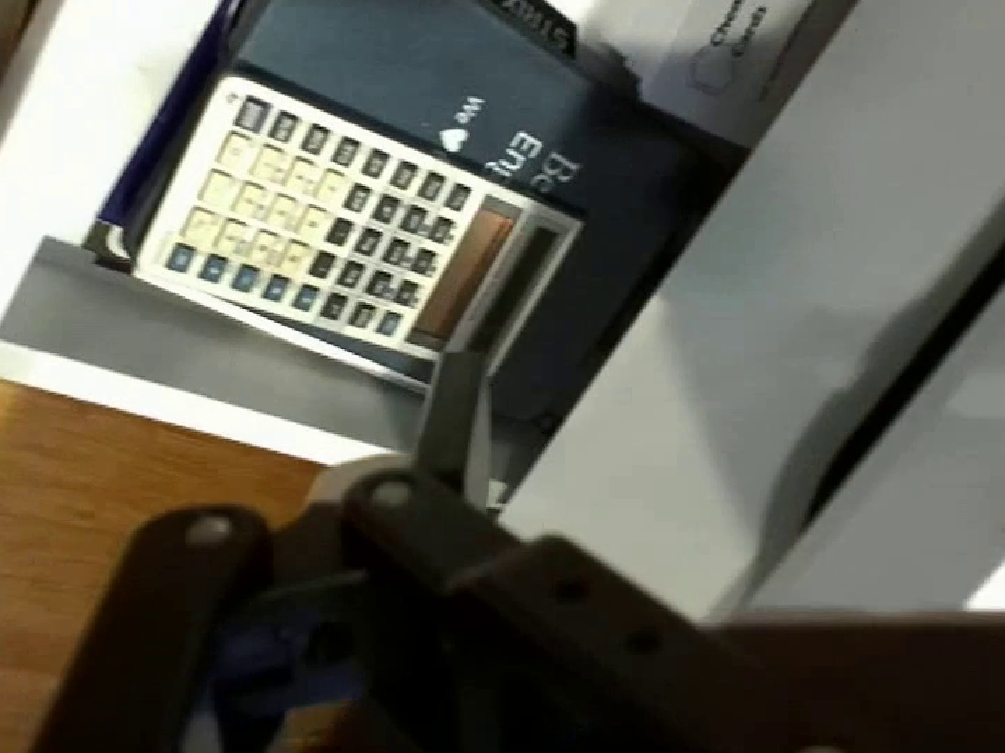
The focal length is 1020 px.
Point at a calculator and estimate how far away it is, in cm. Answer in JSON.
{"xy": [319, 224], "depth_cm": 33.3}
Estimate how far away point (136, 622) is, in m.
0.094
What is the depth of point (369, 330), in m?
0.360
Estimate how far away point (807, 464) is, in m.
0.253
